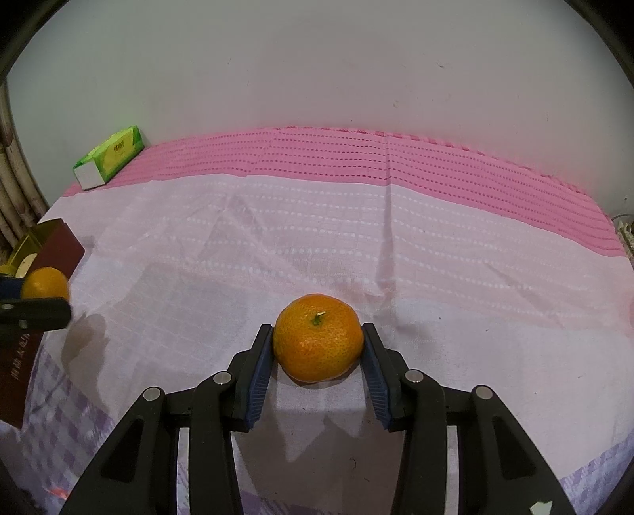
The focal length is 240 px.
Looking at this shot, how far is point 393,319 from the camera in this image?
0.395ft

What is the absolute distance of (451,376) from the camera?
0.329 feet

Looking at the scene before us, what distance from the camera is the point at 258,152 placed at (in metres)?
0.266

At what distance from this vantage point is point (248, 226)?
180 millimetres

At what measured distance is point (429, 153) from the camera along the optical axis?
257mm

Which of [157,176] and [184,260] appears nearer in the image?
[184,260]

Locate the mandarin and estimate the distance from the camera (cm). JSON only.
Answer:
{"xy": [318, 337], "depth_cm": 9.4}

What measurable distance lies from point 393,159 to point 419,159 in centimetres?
3.4

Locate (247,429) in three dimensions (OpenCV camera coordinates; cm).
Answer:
(-2.1, 5.0, 6.2)

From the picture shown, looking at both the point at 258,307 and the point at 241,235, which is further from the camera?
the point at 241,235

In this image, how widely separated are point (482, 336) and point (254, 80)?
39.0 cm

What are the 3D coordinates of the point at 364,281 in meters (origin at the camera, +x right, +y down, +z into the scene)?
(0.029, 0.007, 0.141)

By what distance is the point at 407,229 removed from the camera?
17.1 centimetres

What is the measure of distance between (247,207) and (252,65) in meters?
0.242

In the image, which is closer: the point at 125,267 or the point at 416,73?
the point at 125,267

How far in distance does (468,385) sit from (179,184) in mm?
315

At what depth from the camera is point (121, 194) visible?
0.247 metres

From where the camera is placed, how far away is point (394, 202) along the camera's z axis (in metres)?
0.192
